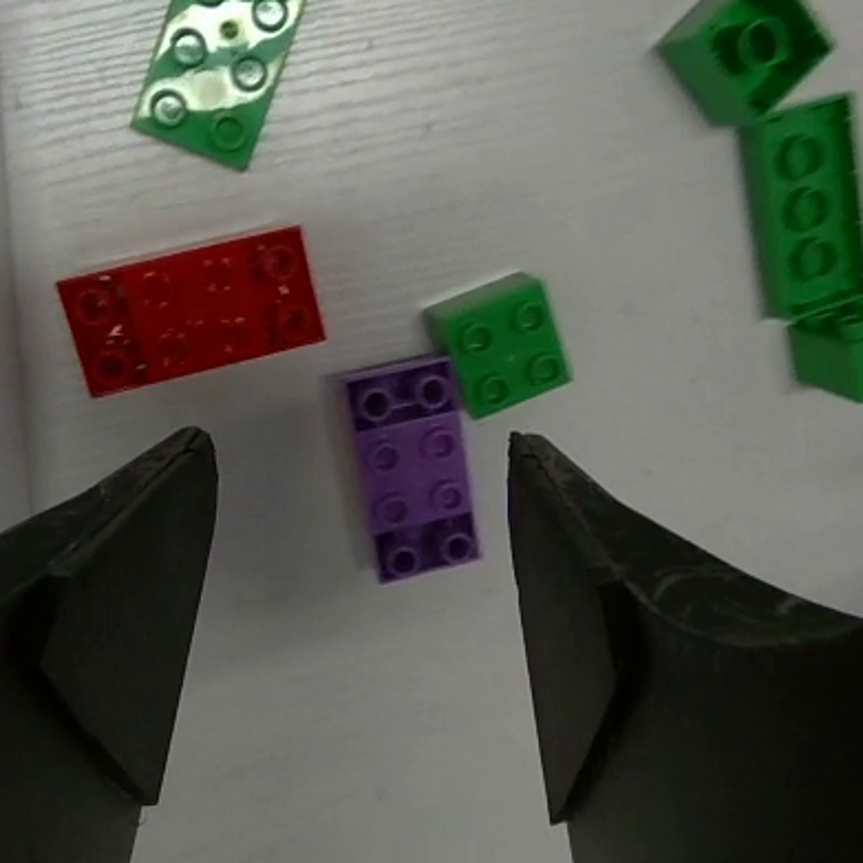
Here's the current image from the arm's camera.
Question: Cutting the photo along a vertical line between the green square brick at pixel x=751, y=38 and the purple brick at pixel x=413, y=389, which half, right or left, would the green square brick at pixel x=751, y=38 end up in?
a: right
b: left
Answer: a

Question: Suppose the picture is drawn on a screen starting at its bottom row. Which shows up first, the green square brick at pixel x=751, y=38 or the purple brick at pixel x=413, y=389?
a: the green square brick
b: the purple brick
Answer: b

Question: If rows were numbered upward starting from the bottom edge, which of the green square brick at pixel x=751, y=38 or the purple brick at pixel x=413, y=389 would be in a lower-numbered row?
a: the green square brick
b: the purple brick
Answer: b

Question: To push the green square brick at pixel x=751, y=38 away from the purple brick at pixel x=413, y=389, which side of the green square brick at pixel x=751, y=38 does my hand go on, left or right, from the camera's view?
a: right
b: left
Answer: b

